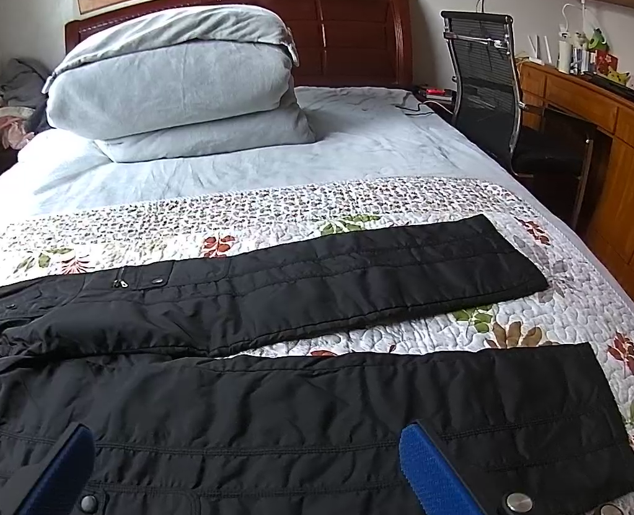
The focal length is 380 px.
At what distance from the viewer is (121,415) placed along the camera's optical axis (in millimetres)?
324

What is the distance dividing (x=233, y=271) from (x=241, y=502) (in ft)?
1.116

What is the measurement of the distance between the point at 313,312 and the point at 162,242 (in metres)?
0.362

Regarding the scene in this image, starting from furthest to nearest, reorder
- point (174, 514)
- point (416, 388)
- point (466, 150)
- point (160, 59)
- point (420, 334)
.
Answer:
point (466, 150) → point (160, 59) → point (420, 334) → point (416, 388) → point (174, 514)

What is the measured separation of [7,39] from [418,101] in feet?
7.804

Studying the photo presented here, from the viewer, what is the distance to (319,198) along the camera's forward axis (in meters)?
0.765

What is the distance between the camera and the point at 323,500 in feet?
0.895

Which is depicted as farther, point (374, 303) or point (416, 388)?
point (374, 303)

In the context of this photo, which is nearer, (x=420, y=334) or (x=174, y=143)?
(x=420, y=334)

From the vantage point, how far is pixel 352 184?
2.668 ft

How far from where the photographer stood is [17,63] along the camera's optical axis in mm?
1551

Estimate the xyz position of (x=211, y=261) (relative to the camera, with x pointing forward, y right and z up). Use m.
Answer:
(0.580, -0.164, -0.005)

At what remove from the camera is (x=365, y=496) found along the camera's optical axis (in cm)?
27.4

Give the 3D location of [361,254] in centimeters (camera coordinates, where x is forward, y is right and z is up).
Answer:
(56.6, 6.5, 0.5)

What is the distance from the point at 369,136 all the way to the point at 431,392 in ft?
2.930

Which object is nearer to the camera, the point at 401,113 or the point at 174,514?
the point at 174,514

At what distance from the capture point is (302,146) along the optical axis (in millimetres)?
1040

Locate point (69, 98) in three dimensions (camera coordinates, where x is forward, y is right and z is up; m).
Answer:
(0.835, -0.647, 0.473)

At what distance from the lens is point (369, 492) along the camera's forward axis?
0.909 feet

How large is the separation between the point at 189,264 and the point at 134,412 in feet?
0.936

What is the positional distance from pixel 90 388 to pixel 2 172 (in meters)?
2.113

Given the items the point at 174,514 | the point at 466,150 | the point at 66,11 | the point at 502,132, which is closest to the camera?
the point at 174,514

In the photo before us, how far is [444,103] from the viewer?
1.754 meters
